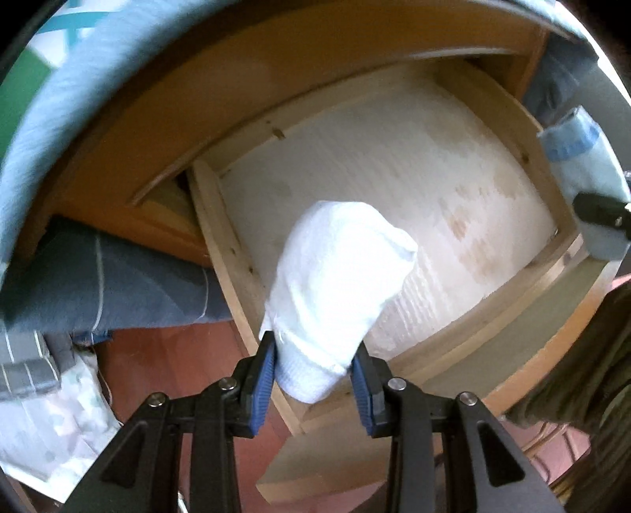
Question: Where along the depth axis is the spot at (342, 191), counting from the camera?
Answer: Its depth is about 0.252 m.

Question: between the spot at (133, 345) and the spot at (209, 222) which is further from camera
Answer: It's the spot at (133, 345).

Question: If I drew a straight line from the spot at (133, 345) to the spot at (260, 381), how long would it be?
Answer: Just about 0.822 m.

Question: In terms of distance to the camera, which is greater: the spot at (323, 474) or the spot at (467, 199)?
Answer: The spot at (467, 199) lies farther out.

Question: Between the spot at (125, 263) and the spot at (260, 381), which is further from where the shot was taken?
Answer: The more distant is the spot at (125, 263).

